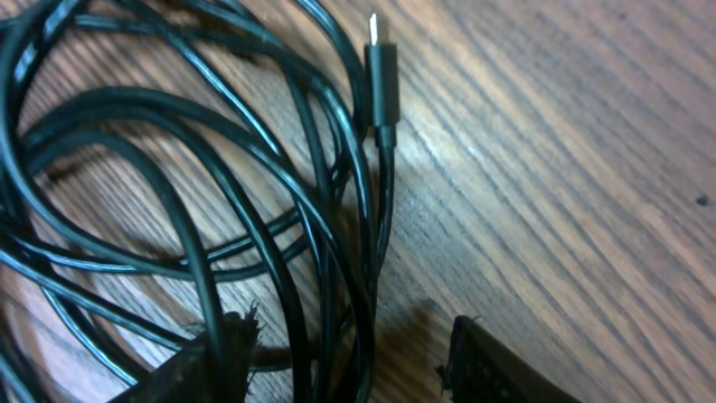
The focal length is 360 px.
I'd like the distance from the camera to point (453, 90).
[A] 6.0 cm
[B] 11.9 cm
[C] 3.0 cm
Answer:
B
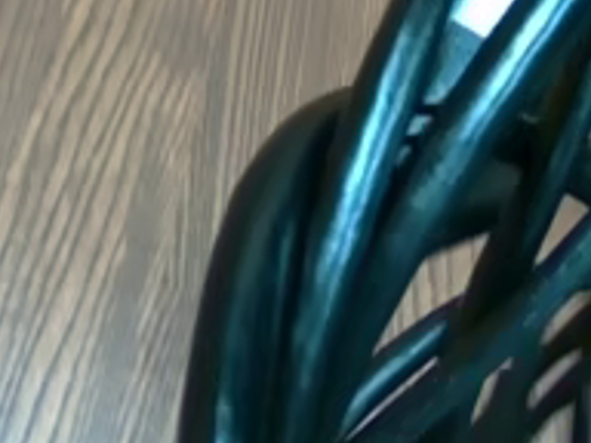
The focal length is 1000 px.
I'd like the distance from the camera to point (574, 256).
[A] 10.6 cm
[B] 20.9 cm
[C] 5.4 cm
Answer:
A
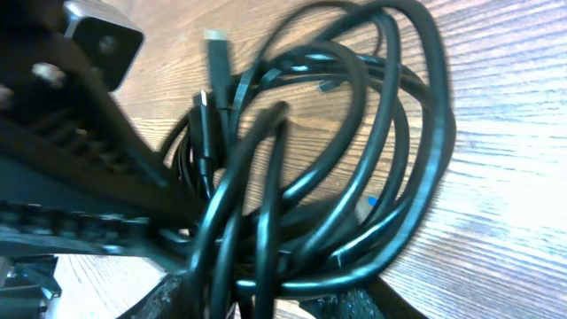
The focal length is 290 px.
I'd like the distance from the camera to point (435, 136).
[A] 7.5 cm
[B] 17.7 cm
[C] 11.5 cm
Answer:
A
